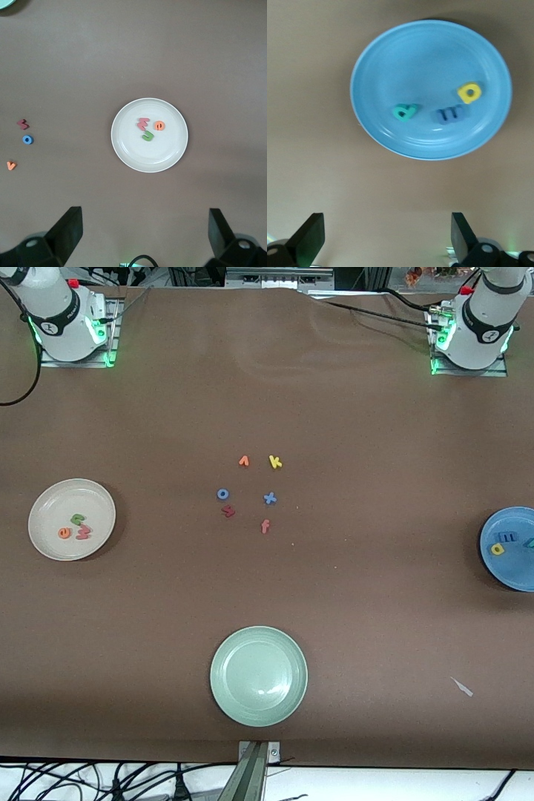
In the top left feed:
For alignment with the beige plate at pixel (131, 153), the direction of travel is left.
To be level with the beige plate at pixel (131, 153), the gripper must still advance 425 millimetres.
